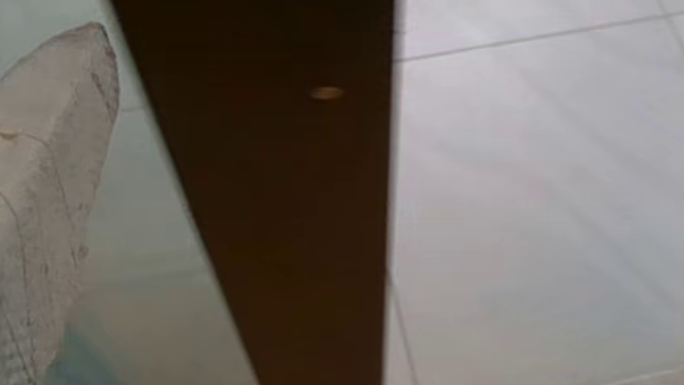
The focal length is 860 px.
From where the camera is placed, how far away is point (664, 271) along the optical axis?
1306mm

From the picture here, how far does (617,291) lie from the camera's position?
129.2 centimetres

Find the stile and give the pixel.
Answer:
(271, 166)

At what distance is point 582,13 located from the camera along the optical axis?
60.05 inches

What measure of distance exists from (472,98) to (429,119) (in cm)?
8.7

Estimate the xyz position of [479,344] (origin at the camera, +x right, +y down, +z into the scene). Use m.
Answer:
(0.200, 0.218, 1.262)

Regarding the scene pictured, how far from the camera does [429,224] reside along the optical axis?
53.12 inches

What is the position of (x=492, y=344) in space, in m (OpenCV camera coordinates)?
(0.219, 0.218, 1.262)

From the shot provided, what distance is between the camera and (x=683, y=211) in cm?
135.0

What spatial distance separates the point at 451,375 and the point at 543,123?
44.9 centimetres

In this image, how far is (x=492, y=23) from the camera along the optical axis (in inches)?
59.81

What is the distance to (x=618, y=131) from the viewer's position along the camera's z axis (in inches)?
55.74

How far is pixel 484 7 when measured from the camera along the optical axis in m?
1.535

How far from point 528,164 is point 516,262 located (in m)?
0.172

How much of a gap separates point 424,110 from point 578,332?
0.435 metres
